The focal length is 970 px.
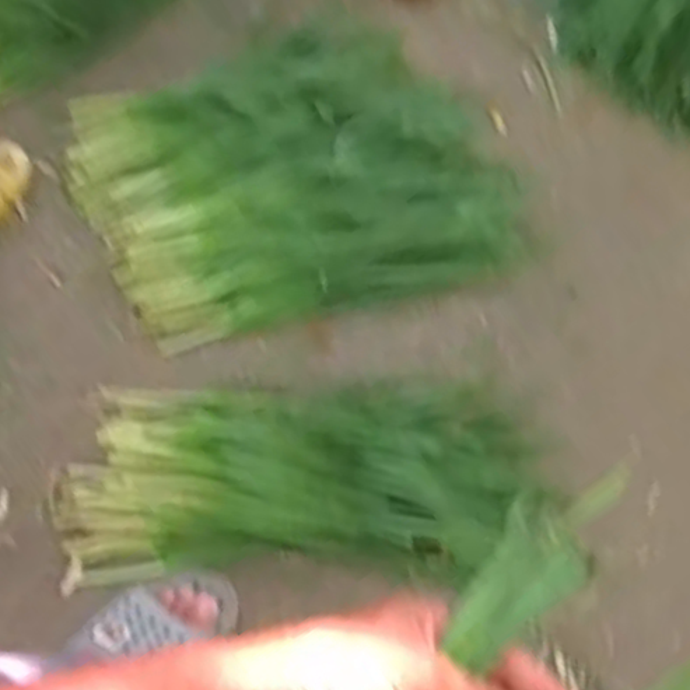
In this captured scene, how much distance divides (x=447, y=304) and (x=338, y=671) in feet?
2.58

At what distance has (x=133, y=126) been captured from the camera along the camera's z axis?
115.9cm

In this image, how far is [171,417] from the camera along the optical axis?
97.1cm

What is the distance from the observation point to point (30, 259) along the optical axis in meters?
1.07

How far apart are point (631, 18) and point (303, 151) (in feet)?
1.54

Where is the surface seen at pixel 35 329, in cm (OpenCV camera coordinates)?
(-33.3, -1.4, 103.8)

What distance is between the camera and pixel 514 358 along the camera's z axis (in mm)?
1086

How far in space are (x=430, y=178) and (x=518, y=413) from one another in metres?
0.31

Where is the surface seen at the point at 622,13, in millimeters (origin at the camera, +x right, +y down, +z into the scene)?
(347, -410, 1318)

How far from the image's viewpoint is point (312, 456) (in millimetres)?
958

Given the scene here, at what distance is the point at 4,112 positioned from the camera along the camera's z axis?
3.974ft

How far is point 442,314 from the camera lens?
3.594 feet

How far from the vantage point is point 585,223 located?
1.18 meters

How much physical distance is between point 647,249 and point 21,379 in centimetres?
71.4

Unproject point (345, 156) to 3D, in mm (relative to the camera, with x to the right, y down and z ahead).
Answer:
(-2, -213, 1171)

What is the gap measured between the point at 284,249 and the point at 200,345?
0.463ft

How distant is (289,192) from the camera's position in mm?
1128
